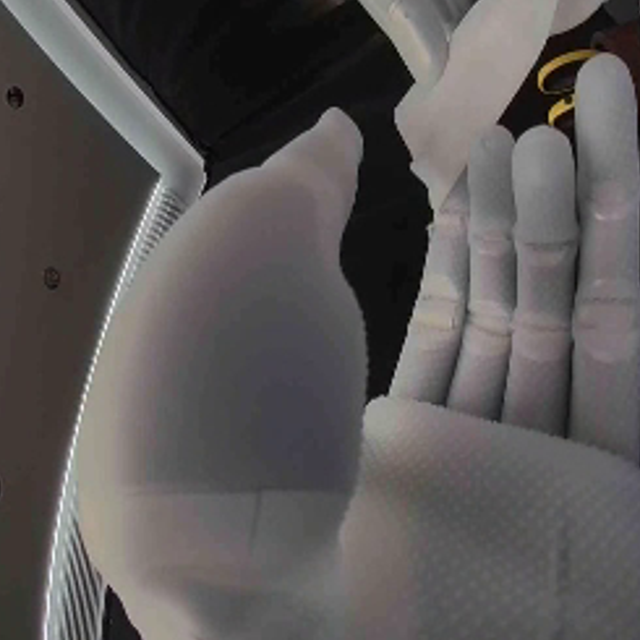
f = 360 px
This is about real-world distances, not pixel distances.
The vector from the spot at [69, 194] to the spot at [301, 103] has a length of 0.95 m.
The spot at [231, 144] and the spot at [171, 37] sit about 0.49 m from each other.
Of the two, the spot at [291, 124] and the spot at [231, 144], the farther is the spot at [231, 144].
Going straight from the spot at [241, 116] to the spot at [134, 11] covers 0.59 m.
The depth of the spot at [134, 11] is 1.09 m.
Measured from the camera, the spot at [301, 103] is 1.25 m away.
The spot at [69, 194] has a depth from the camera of 1.13 m.
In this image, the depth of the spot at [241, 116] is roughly 1.45 m.
